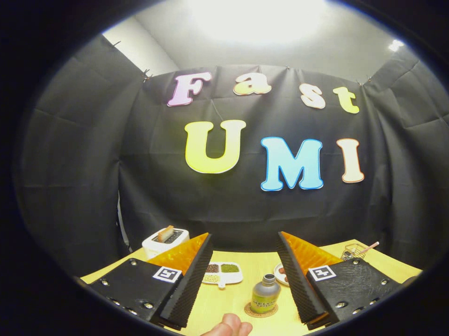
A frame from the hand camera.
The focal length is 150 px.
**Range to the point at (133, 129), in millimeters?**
839 mm

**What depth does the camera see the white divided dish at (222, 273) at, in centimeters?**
43.5 cm

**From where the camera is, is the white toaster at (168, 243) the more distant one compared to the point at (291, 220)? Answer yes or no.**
no

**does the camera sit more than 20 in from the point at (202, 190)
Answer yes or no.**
yes

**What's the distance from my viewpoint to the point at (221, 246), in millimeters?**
687 mm

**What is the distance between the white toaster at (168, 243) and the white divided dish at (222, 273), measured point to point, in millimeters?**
234 mm

